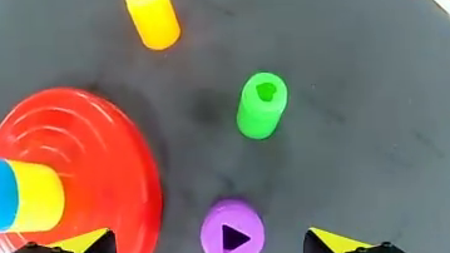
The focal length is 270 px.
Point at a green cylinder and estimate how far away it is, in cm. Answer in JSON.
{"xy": [265, 93], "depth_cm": 14.0}
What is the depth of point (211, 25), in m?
0.199
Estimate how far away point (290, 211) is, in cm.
16.8
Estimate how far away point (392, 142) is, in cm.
17.2
